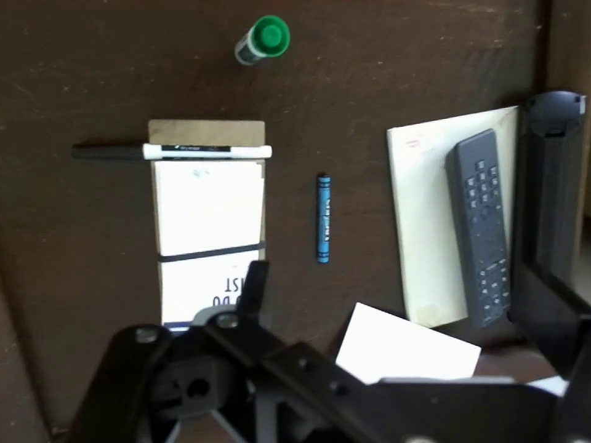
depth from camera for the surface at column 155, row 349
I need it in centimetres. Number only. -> 10.3
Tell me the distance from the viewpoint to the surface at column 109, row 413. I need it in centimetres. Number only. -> 8.4
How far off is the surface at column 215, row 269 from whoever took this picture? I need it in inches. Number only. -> 13.5
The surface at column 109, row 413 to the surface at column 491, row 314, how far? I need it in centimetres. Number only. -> 37.9
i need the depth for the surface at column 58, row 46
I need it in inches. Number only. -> 12.0
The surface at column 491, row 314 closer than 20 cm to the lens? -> Nope.
